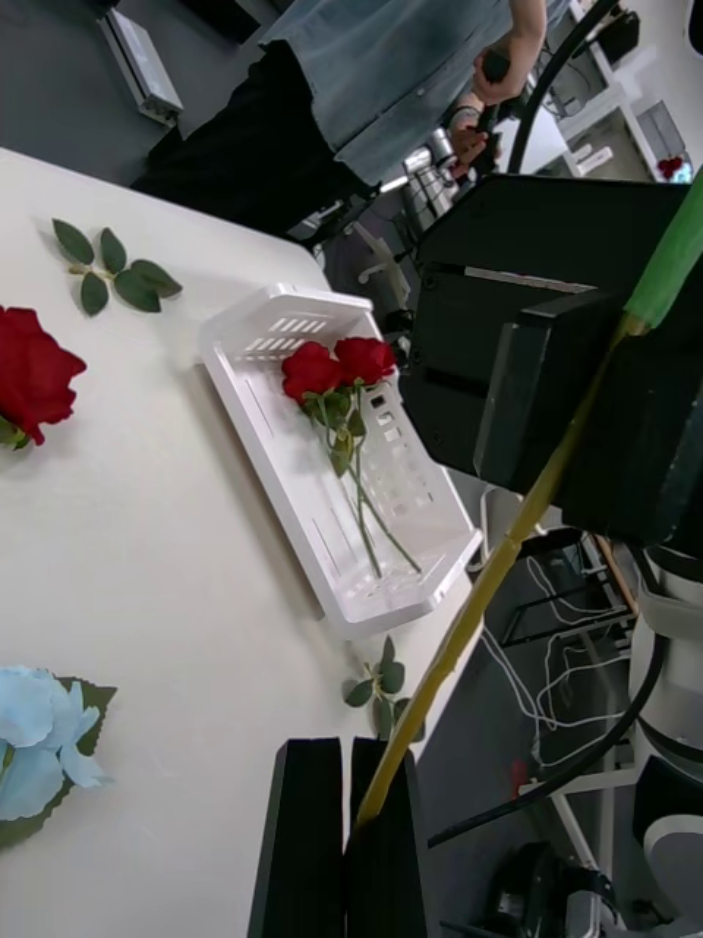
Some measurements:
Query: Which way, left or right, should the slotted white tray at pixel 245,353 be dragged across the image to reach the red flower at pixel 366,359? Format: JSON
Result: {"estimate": "right"}
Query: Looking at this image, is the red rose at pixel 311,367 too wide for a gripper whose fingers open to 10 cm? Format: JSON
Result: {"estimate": false}
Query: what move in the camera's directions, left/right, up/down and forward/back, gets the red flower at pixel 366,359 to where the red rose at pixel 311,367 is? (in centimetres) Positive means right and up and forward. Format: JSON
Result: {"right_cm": -6.8, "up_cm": -1.2, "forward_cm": -1.5}
